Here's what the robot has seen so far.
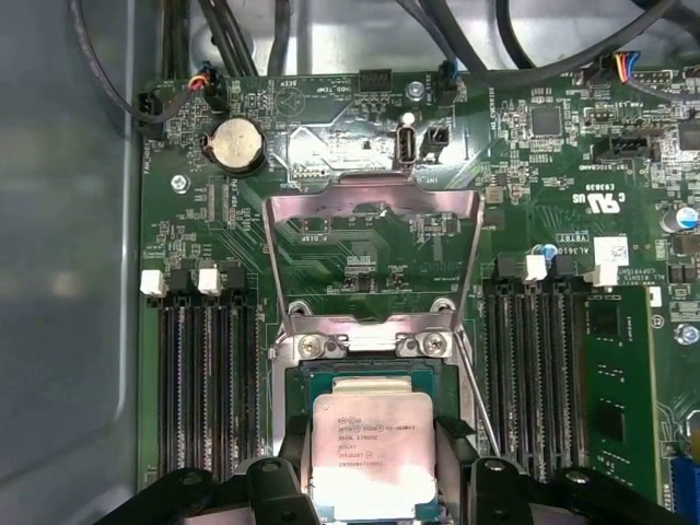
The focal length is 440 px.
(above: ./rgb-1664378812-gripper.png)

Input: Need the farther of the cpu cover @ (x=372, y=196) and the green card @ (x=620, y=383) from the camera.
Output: The cpu cover.
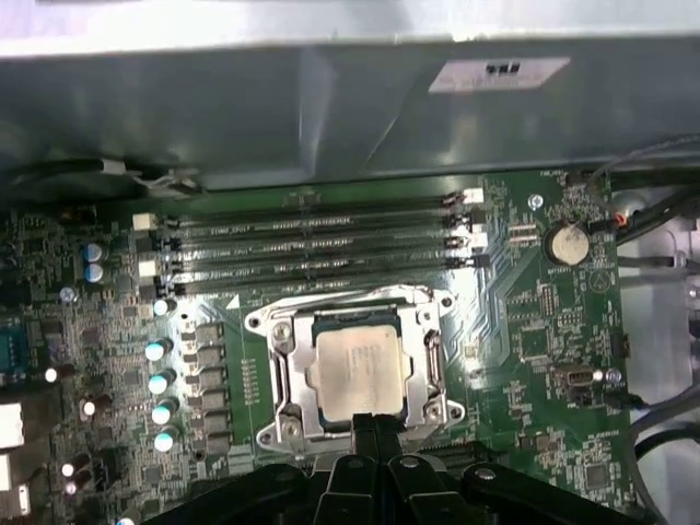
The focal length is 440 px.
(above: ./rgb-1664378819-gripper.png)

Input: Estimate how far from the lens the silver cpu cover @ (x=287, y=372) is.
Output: 0.203 m.
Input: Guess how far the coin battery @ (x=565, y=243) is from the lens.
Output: 0.218 m.
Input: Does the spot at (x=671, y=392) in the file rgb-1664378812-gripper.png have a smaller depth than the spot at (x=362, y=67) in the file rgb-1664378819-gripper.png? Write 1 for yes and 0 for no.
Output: 0
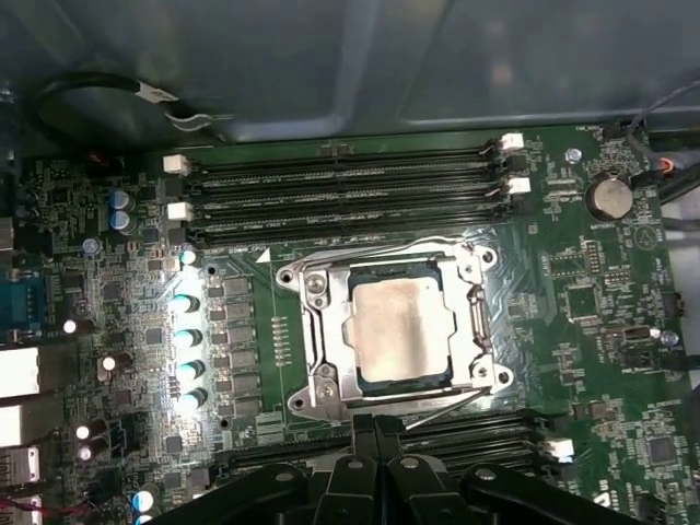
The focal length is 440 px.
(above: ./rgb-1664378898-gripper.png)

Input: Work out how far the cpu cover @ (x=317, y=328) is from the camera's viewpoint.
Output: 0.189 m.
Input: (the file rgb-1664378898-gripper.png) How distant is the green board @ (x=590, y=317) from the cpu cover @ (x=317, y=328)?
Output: 0.132 m.
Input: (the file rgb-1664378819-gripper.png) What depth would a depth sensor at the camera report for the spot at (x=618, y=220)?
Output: 0.206 m.
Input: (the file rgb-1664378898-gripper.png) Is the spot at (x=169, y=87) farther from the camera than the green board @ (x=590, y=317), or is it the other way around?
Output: The green board @ (x=590, y=317).
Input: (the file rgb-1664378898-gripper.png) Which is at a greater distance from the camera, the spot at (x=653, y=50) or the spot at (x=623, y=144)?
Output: The spot at (x=623, y=144).
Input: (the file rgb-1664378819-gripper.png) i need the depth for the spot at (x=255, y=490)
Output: 0.099 m.
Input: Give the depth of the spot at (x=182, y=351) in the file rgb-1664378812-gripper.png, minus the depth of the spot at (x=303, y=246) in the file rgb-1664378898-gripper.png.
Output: -0.031 m.
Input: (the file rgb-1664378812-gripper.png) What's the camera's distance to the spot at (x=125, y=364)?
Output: 0.161 m.
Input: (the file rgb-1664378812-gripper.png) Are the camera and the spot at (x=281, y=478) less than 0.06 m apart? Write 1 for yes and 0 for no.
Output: 0
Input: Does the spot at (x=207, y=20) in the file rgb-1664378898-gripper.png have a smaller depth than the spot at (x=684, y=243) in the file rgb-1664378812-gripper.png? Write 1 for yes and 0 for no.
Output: 1
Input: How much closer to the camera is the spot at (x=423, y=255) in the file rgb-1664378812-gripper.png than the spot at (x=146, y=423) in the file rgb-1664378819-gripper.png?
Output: 0.032 m.
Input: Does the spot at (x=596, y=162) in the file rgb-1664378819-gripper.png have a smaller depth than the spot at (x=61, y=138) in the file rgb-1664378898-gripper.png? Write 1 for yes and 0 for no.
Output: 0
